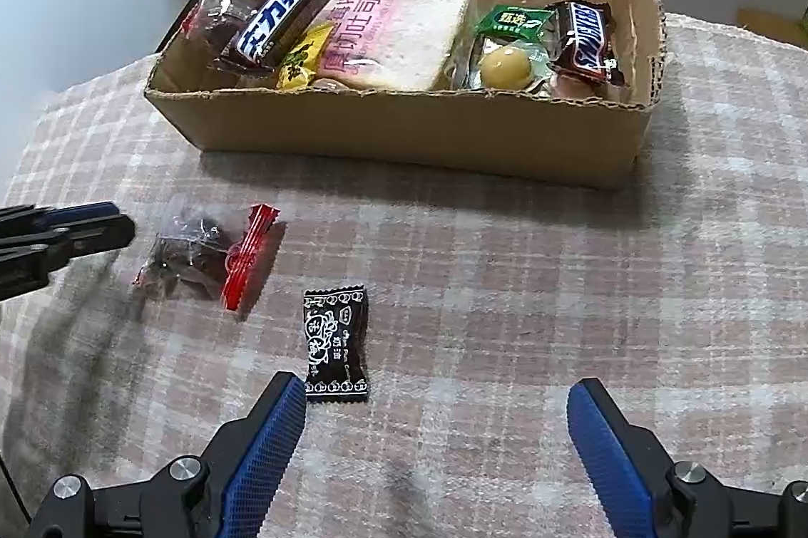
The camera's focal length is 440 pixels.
Since the cardboard box at (585, 143) won't move, the small black packet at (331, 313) must go to the right in the image to meet it.
Toward the small black packet, the cardboard box at (585, 143) must move in the image in this vertical direction: down.
